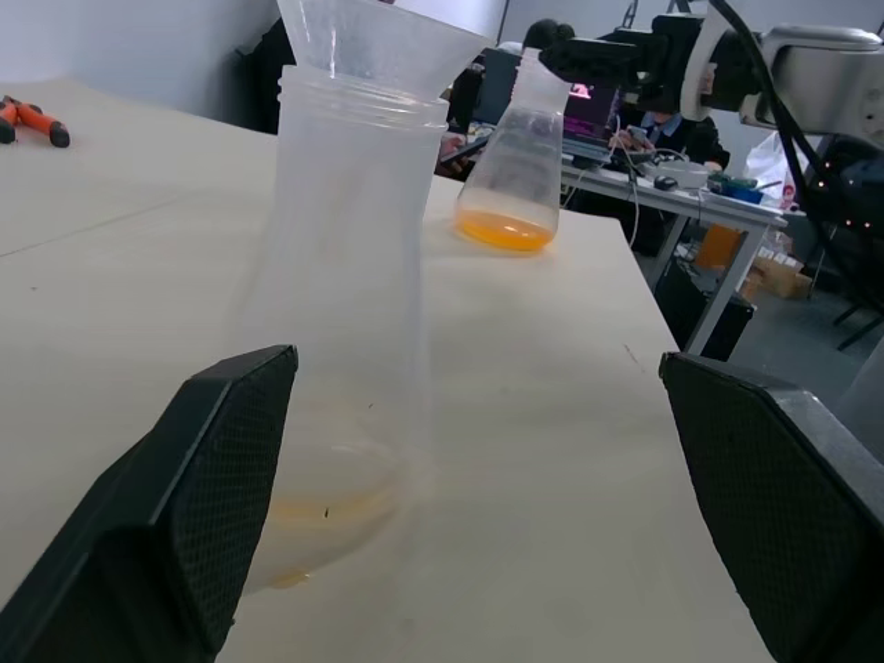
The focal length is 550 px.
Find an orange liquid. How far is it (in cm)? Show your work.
Pixel: (495, 228)
Opposite edges: (456, 218), (546, 243)
Apparent span = sqrt((546 - 456)^2 + (243 - 218)^2) = 93 px
Physical span: about 9.3 cm
Distance = focal length * physical span / apparent span = 550 * 9.3 / 93 = 55.0 cm
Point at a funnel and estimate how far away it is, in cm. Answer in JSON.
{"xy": [384, 35], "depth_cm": 12.3}
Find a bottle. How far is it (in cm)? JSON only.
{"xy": [507, 203], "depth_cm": 51.5}
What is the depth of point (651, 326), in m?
0.427
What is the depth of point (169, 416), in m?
0.068
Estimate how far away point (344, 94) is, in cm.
12.6
